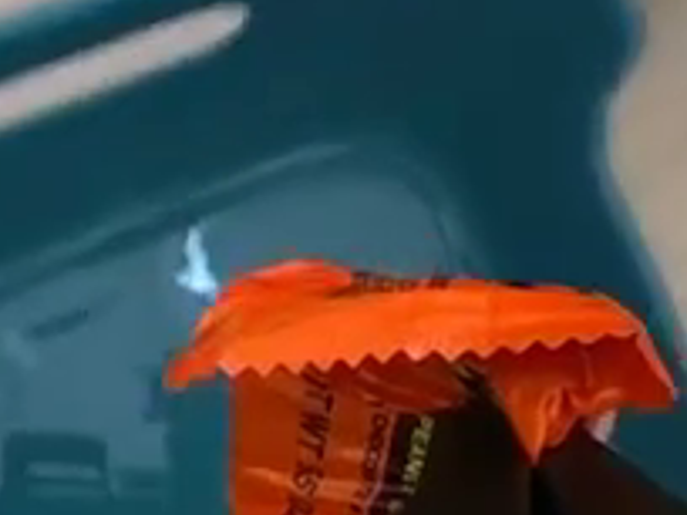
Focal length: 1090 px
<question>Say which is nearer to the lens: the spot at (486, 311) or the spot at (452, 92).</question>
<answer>The spot at (486, 311)</answer>
